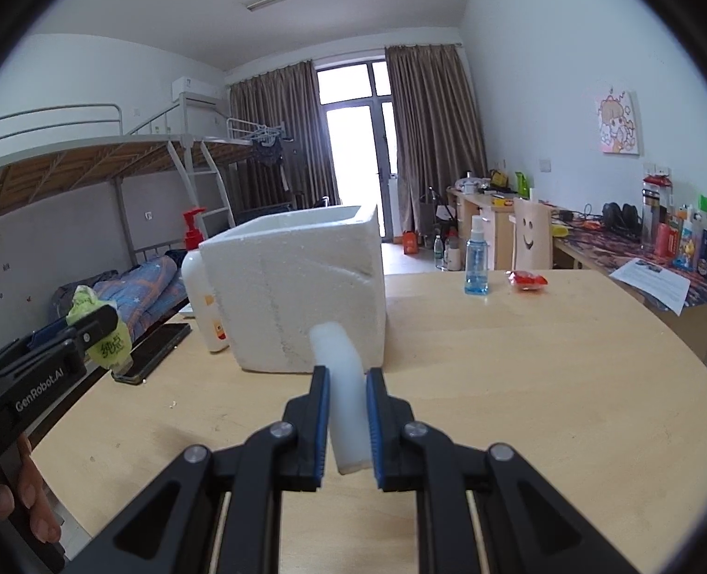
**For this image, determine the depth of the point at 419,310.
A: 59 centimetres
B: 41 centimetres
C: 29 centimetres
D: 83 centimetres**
B

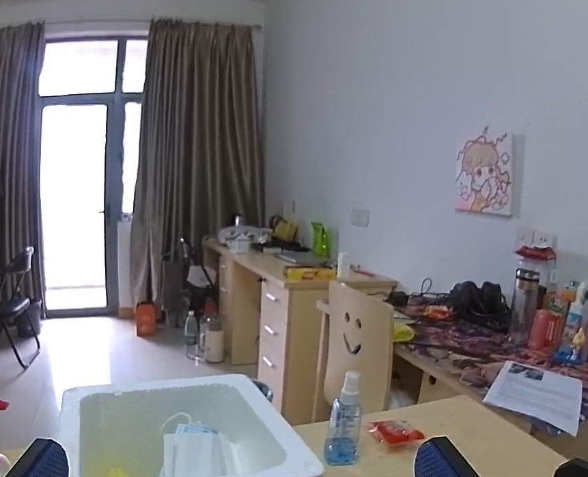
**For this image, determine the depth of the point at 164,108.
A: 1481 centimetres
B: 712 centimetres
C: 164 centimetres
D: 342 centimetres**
D

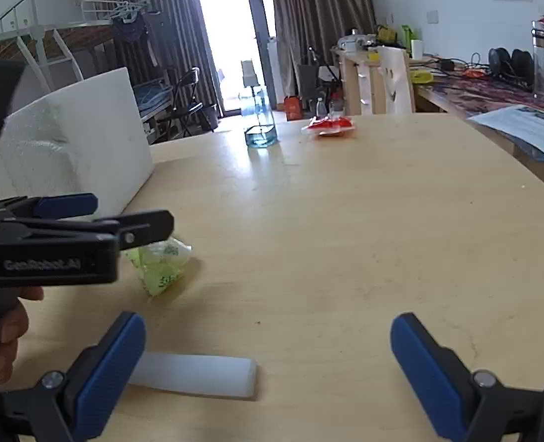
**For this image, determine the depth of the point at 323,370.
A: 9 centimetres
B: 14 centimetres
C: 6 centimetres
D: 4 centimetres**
B

